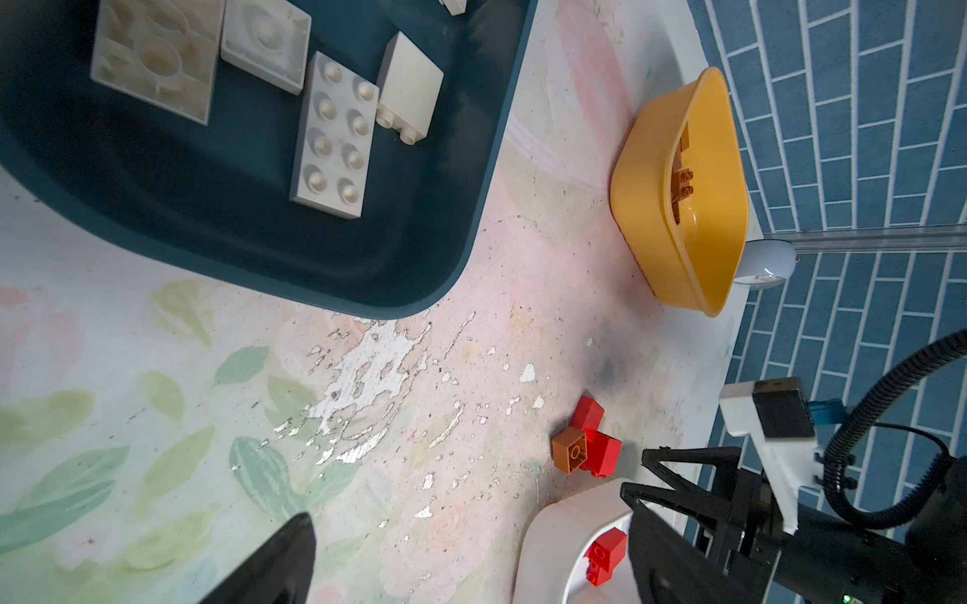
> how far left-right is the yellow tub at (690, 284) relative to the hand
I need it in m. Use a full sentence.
Laterally, the yellow tub at (690, 284) lies away from the gripper tips by 0.241 m to the right.
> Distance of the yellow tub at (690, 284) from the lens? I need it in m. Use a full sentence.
The yellow tub at (690, 284) appears at a camera distance of 0.374 m.
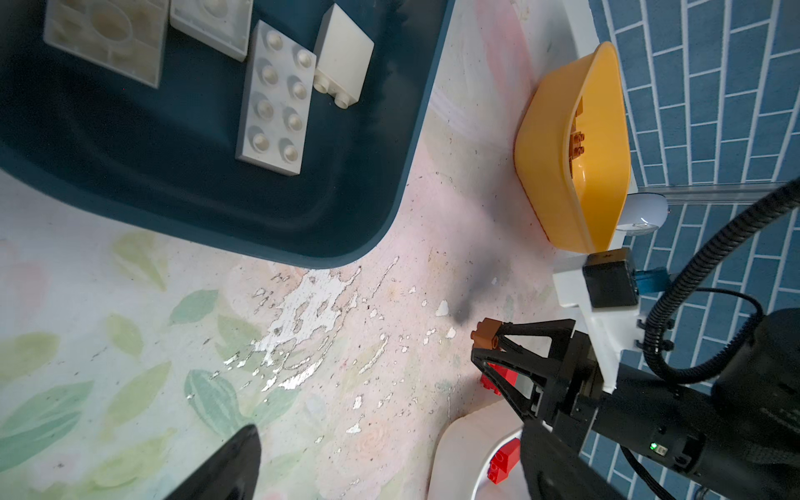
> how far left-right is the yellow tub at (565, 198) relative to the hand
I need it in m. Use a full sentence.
Laterally, the yellow tub at (565, 198) lies away from the gripper tips by 0.204 m to the right.
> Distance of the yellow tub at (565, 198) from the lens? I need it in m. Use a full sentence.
The yellow tub at (565, 198) appears at a camera distance of 0.326 m.
